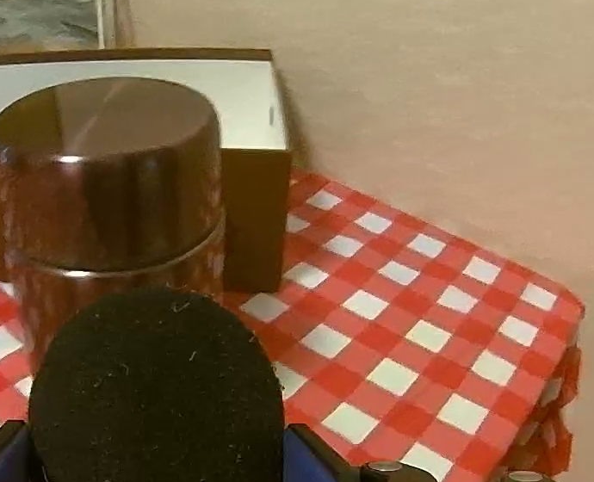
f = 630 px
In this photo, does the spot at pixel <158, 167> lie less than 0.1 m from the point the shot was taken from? No.
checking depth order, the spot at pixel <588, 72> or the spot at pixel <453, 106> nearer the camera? The spot at pixel <588, 72>.
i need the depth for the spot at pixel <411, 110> About 0.581 m.
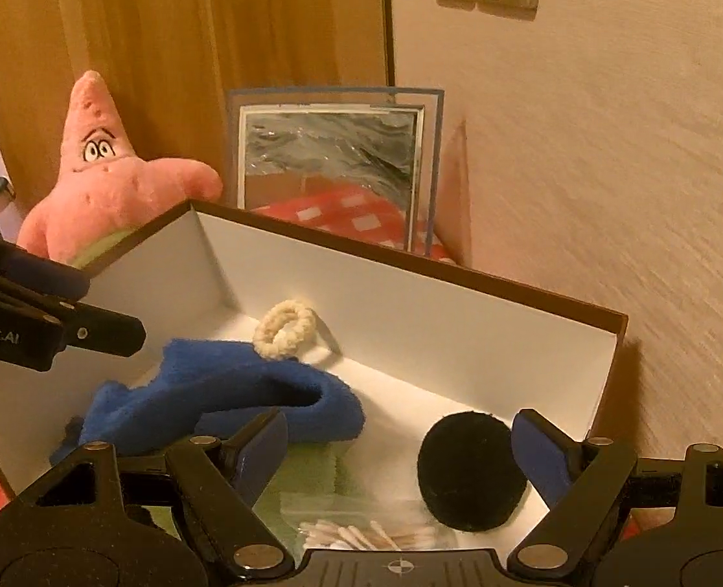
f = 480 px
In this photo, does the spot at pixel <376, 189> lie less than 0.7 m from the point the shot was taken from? Yes.
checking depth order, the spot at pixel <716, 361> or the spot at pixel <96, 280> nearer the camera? The spot at pixel <716, 361>.
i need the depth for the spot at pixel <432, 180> About 0.398 m.
